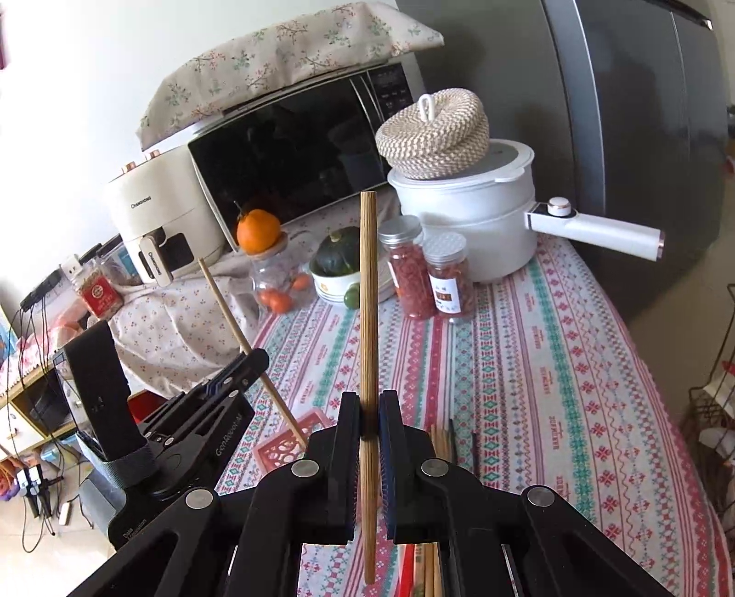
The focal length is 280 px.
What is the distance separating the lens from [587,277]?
17.95 inches

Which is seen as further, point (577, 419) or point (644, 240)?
point (644, 240)

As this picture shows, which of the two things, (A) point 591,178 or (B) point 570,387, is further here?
(A) point 591,178

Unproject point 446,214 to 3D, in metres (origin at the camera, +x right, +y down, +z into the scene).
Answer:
(0.108, -0.132, 0.455)

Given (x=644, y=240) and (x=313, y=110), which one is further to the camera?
(x=313, y=110)

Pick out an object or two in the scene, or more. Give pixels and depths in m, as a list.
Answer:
- pink basket [285,448]: 0.293 m
- patterned tablecloth [528,368]: 0.379 m
- darker bamboo chopstick [369,294]: 0.133 m

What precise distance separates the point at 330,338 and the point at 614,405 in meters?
0.419

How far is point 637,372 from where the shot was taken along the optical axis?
305 mm

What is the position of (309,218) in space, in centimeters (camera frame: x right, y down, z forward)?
(-12.6, -19.2, 69.7)

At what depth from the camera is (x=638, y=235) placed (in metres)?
0.334

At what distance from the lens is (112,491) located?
0.108 m

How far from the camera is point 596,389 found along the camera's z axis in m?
0.316

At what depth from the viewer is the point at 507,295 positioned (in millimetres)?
493

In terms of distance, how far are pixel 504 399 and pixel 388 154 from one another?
351 mm

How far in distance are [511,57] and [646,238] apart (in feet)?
1.416

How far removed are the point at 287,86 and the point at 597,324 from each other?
659 millimetres

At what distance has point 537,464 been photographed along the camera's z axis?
281 millimetres

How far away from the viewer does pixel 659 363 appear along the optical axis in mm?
575
